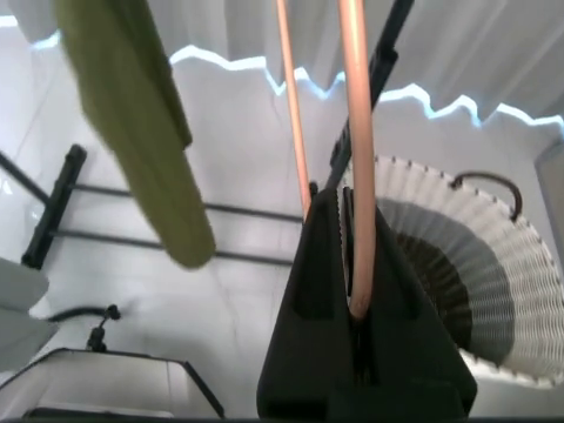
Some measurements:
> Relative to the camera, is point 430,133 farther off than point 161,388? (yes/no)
yes
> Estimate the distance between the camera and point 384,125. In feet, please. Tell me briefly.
About 4.5 ft.
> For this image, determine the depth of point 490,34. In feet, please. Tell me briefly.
Around 3.6 ft.
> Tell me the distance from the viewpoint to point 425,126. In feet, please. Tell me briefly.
Roughly 4.5 ft.
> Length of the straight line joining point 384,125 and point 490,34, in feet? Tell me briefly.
About 1.4 ft apart.
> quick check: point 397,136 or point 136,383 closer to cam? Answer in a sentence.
Point 136,383 is closer to the camera.
